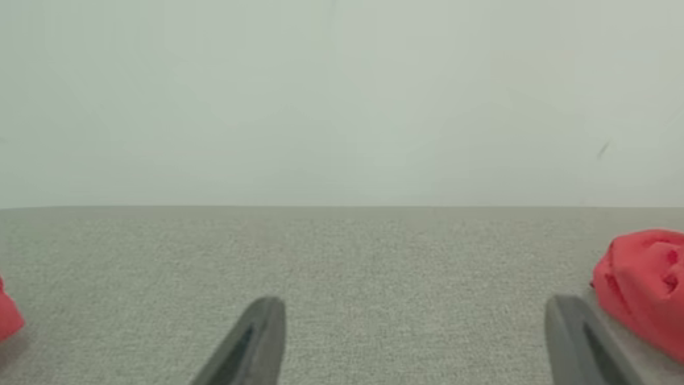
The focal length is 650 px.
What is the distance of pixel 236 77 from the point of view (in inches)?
24.47

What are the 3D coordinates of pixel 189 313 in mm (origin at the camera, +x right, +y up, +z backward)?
(-79, -63, -335)

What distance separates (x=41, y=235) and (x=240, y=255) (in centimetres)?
14.7

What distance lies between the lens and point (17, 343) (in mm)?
316

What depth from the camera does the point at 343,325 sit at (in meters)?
0.317

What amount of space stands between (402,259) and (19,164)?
0.439 m

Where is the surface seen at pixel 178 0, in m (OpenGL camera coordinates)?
(-0.139, 0.163, -0.601)

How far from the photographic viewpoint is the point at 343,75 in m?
0.621

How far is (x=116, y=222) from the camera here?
45.5 centimetres

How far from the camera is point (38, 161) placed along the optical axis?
0.648 metres

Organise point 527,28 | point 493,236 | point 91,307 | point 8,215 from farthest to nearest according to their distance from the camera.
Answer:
point 527,28 → point 8,215 → point 493,236 → point 91,307

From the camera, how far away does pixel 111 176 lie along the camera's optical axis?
0.651m

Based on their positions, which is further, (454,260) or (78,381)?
(454,260)

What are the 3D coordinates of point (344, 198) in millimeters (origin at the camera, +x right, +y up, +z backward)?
(4, -8, -659)

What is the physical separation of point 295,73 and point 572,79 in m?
0.264

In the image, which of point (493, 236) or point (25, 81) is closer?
point (493, 236)

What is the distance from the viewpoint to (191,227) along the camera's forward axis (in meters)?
0.439

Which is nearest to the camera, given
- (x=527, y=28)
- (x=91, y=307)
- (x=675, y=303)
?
(x=675, y=303)

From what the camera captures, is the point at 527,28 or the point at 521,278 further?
the point at 527,28

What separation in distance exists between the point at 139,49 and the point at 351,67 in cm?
19.0

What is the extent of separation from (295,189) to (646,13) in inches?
14.68

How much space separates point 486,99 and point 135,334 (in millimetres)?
423

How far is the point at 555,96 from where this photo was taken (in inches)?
24.62
